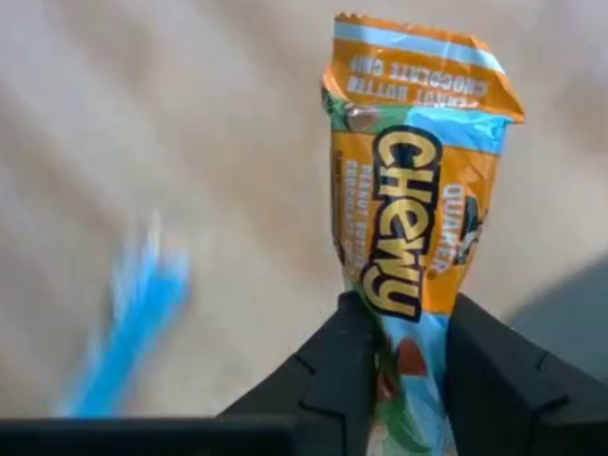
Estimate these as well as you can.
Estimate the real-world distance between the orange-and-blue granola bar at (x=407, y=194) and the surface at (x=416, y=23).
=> 163 millimetres
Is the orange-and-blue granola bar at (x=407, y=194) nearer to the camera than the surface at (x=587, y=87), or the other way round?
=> the orange-and-blue granola bar at (x=407, y=194)
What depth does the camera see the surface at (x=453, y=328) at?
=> 88 millimetres
